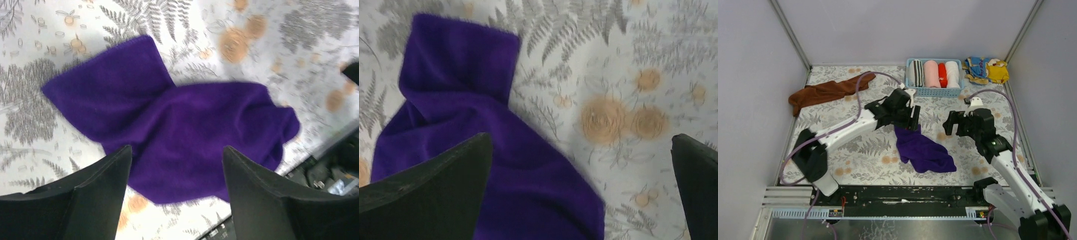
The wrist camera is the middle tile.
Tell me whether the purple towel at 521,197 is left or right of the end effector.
I'd say left.
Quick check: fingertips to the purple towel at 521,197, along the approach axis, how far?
About 2.8 cm.
